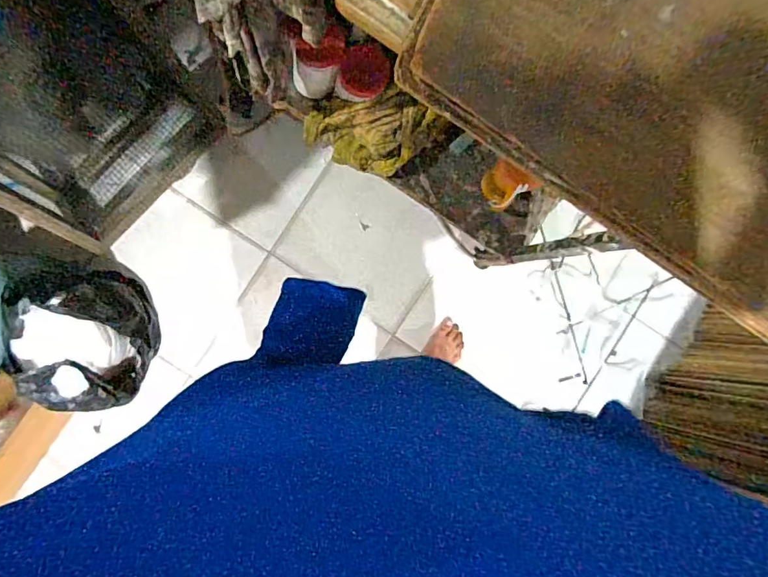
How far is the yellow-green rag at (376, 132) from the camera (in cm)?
104.3
